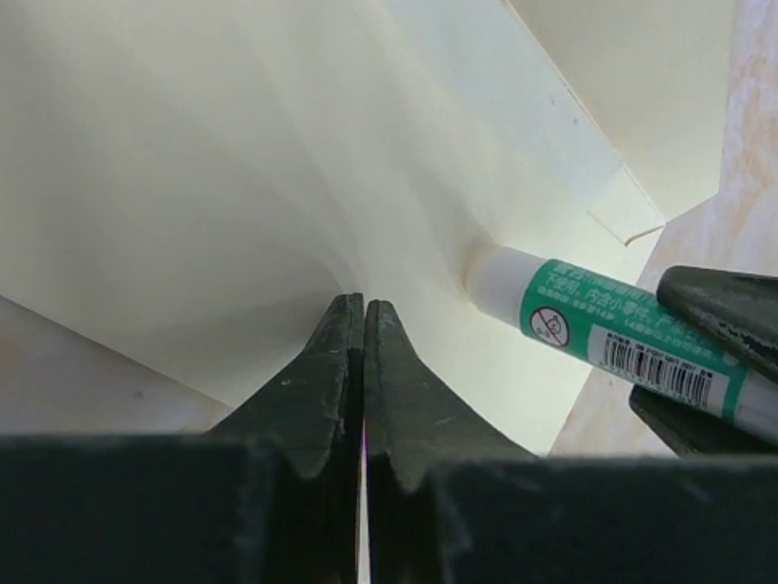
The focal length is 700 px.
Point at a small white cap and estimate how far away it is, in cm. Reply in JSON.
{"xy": [502, 272], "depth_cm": 16.4}
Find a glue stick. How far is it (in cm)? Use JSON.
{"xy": [597, 317], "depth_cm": 14.4}
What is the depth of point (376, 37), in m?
0.144
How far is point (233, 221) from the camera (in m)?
0.133
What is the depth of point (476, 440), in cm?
7.7
